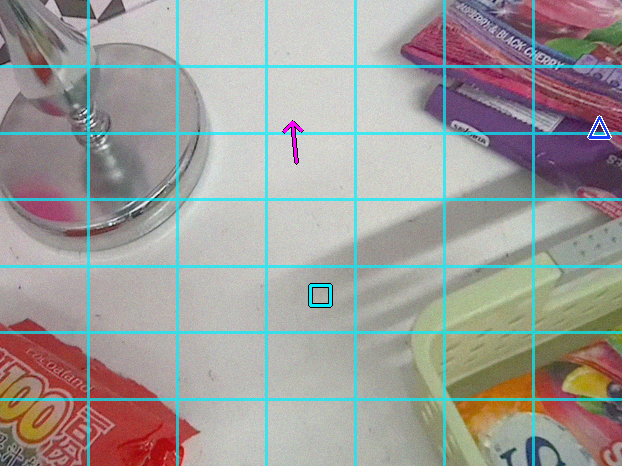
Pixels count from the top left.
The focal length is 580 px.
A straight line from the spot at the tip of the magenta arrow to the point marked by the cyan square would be 11.8 cm long.
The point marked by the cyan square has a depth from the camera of 35.6 cm.
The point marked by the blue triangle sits 37.6 cm from the camera.
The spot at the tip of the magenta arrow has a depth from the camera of 40.7 cm.
